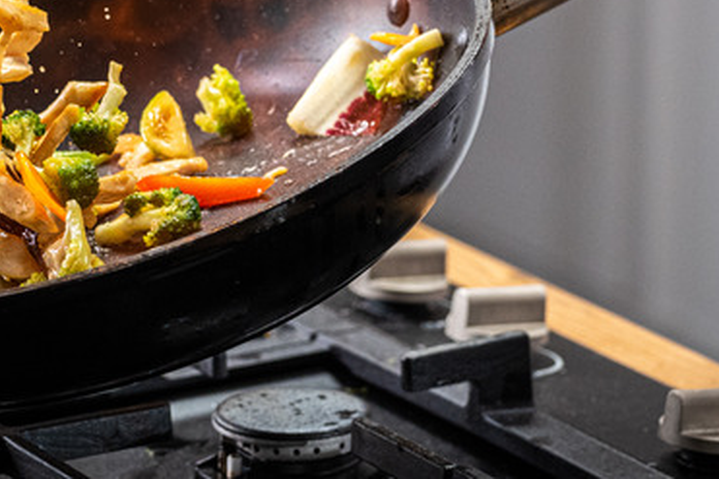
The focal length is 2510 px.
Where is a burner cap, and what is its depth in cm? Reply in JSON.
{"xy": [289, 423], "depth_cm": 87.3}
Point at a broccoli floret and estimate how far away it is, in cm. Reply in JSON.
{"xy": [152, 218], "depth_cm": 83.0}
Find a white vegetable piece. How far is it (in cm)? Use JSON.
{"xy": [332, 88], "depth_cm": 90.7}
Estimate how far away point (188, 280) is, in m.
0.735
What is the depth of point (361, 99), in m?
0.894
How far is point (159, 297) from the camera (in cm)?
73.3
